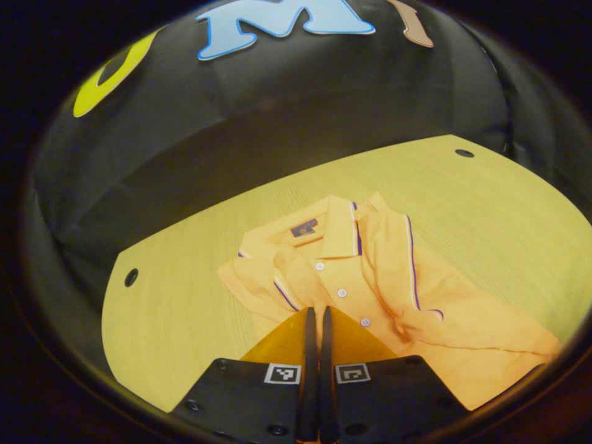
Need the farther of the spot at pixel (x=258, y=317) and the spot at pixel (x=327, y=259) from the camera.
the spot at pixel (x=327, y=259)
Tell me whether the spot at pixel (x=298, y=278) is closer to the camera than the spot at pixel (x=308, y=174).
yes
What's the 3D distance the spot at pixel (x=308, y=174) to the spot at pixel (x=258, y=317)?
approx. 33.9 centimeters
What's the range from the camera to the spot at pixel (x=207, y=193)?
approx. 42.3 centimeters
